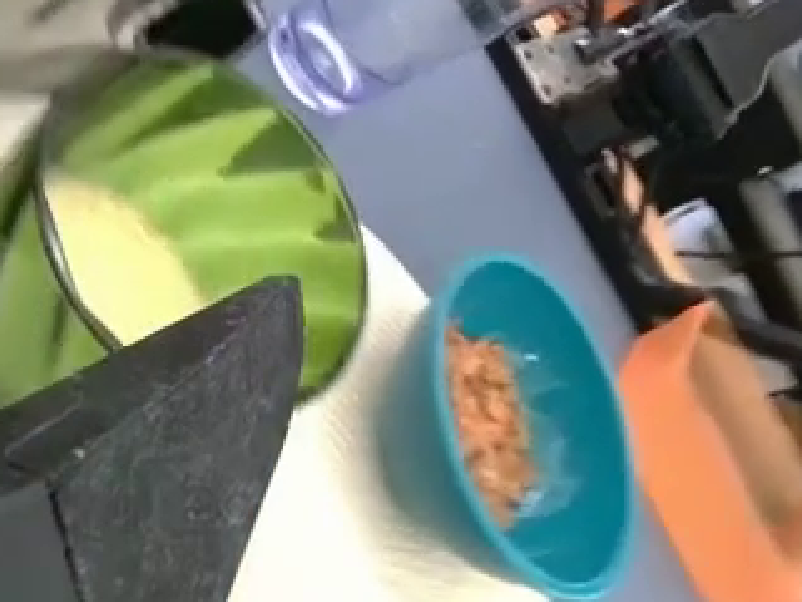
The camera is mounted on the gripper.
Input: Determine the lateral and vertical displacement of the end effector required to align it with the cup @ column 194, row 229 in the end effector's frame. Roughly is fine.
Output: left: 0.11 m / down: 0.04 m
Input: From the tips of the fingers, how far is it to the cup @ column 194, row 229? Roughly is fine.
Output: 0.17 m
